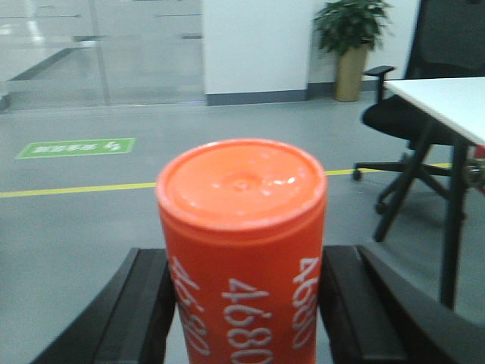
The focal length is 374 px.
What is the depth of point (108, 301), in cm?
8.4
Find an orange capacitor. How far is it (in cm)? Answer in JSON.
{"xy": [240, 220], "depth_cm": 7.9}
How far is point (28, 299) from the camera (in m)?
1.40
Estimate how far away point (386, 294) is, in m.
0.08
